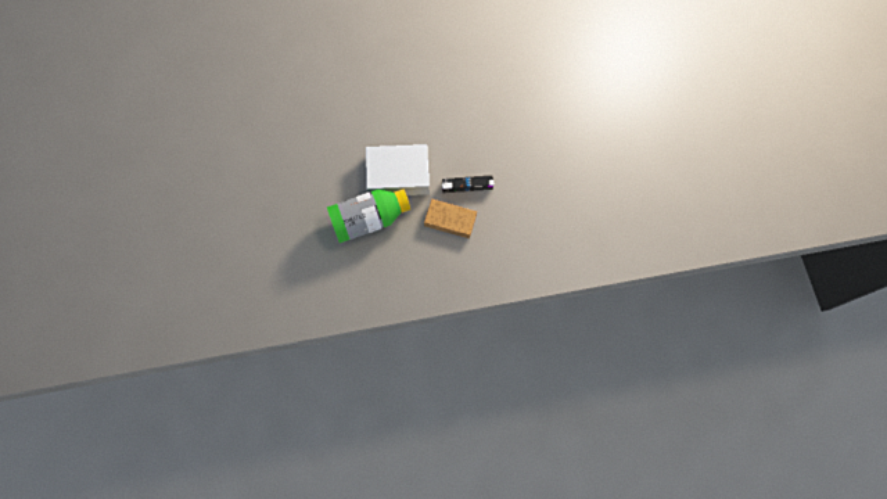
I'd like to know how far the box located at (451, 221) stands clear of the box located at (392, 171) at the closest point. 0.5 in.
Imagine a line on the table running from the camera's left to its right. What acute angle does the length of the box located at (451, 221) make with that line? 16 degrees.
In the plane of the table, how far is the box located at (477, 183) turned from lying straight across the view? 5 degrees.
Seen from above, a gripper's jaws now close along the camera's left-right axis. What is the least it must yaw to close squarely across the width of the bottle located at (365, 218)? 67 degrees.
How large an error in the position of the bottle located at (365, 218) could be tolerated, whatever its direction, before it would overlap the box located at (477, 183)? 2.1 in.
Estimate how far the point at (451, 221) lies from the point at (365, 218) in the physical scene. 4.7 in.
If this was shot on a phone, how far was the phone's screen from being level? 18 degrees.
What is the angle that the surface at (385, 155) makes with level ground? 0 degrees.
